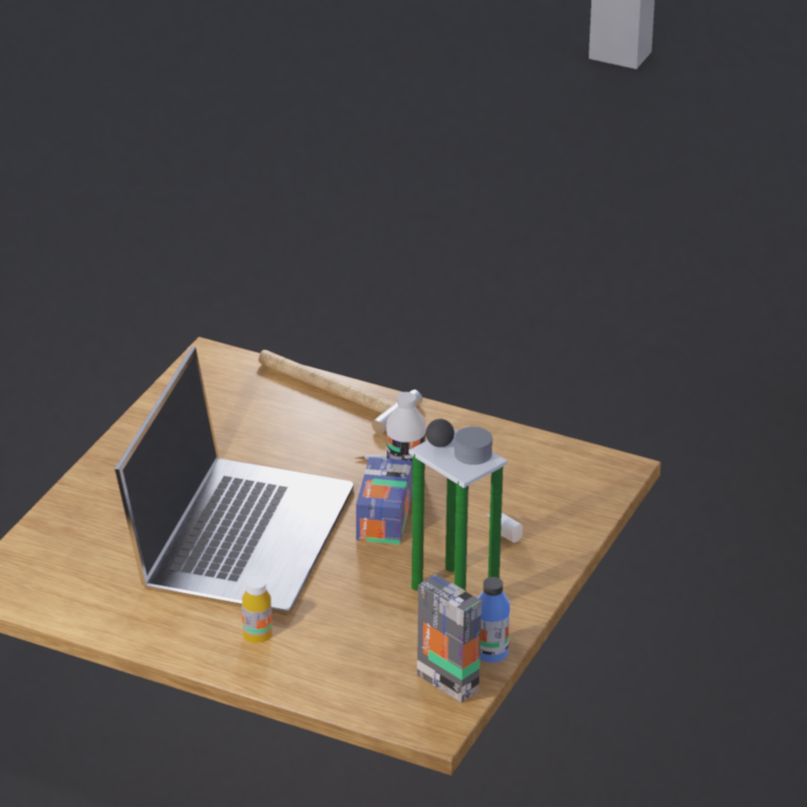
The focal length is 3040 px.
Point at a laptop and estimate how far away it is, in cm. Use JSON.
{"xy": [218, 507], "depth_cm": 488.5}
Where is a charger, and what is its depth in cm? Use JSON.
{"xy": [510, 528], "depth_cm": 481.8}
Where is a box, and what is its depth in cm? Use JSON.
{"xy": [449, 637], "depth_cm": 446.1}
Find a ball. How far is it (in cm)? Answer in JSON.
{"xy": [440, 432], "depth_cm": 457.0}
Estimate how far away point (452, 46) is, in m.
7.779
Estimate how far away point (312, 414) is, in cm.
512.8
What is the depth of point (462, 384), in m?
6.495
